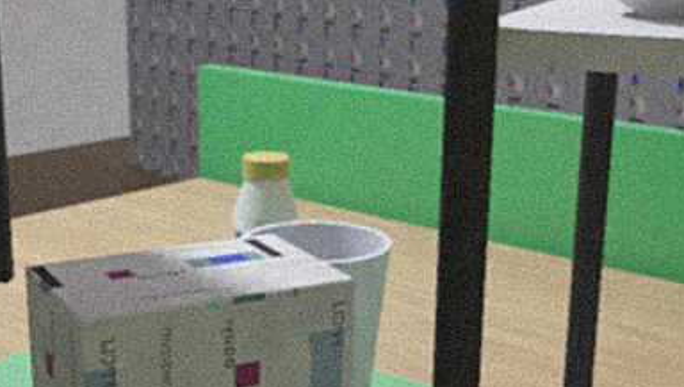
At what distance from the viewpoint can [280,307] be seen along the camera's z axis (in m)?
0.38

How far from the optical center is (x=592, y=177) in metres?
0.55

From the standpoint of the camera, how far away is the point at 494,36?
1.079 feet

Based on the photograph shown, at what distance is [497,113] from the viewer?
1.02m
